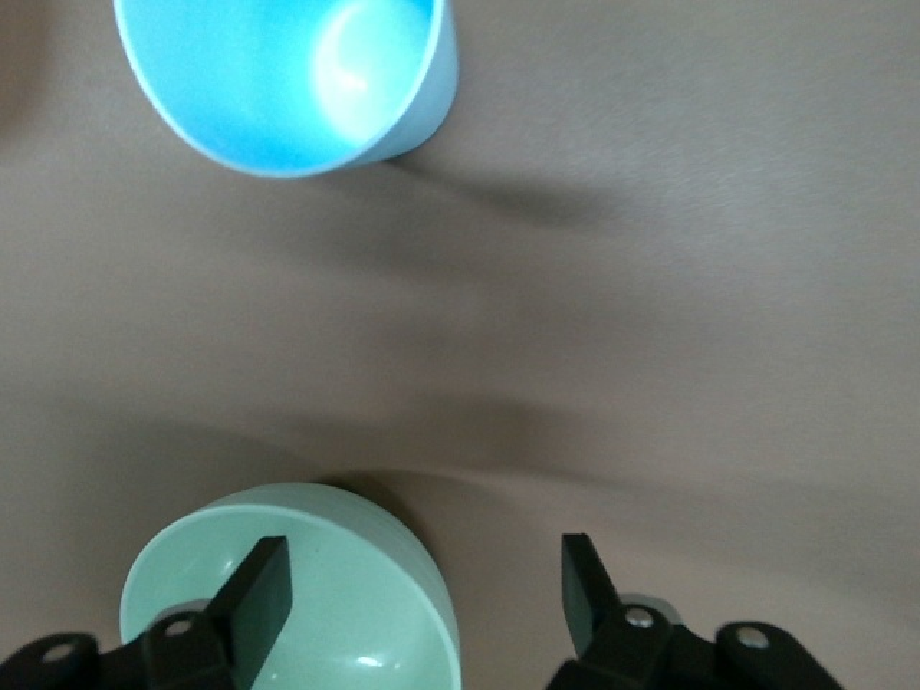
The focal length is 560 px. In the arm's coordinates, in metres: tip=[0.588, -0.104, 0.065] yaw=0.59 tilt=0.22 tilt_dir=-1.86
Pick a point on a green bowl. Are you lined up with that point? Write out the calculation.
Green bowl: pixel (371, 624)
Spot straight below the gripper: (464, 449)
Error right in the image ≈ -0.042 m
Error up in the image ≈ -0.084 m
Image right, in the arm's axes = (cos(yaw), sin(yaw)) = (cos(0.59), sin(0.59)) = (0.831, 0.556)
Image up, in the arm's axes = (-sin(yaw), cos(yaw)) = (-0.556, 0.831)
Move = error right · image right + error up · image up = -0.042 · (0.831, 0.556) + (-0.084) · (-0.556, 0.831) = (0.012, -0.093) m
New position = tip + move = (0.588, -0.104) + (0.012, -0.093) = (0.600, -0.197) m
Length of the move = √(0.012² + (-0.093)²) = 0.094 m
Lined up (within 0.02 m)? 0.094 ≥ 0.02, so no
